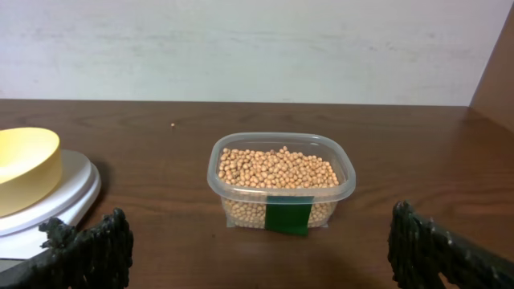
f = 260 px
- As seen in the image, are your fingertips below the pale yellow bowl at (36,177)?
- Yes
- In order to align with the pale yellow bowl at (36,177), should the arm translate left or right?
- Left
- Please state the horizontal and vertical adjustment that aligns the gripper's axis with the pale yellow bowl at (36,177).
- Left 21.7 cm; down 6.6 cm
